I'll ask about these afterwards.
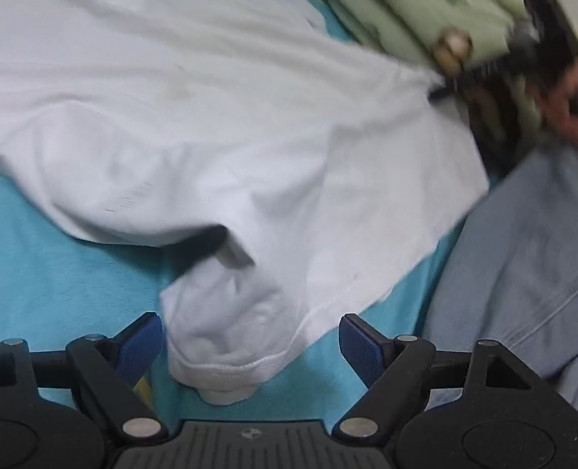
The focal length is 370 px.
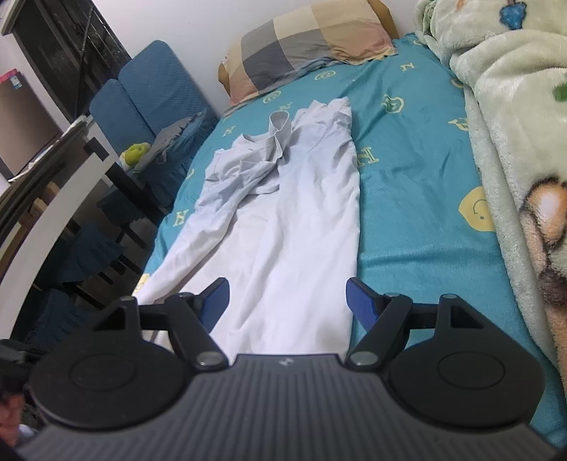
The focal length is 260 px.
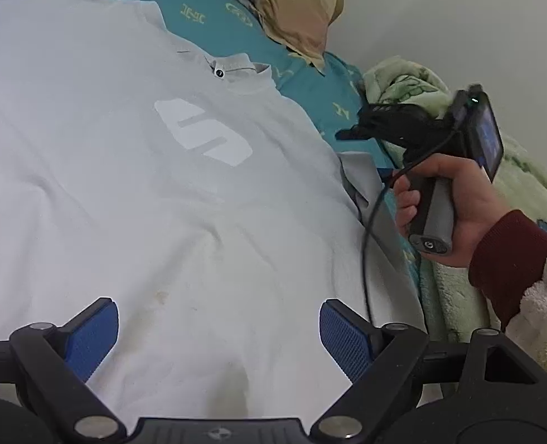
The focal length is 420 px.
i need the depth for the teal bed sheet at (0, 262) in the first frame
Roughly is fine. Roughly 19 centimetres.
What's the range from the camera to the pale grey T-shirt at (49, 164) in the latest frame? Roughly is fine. 22 centimetres.
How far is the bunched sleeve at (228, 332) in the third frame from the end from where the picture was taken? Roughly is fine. Close to 20 centimetres.
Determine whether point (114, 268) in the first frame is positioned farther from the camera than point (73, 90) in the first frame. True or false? false
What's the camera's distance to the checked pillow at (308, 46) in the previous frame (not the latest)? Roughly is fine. It's 83 centimetres away.
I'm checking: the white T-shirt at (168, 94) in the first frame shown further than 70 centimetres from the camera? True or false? false
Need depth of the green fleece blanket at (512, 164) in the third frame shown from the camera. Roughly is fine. About 59 centimetres.
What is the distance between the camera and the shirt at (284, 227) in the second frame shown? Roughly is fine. Roughly 33 centimetres.
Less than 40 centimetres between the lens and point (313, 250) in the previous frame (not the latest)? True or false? true
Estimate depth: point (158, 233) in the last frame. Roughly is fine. Looks like 25 centimetres.
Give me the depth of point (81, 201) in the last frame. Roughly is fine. 22 centimetres.
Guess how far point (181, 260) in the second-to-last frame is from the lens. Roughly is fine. Around 40 centimetres.
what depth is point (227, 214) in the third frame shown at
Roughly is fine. 30 centimetres, roughly.
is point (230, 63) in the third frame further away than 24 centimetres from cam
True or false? true
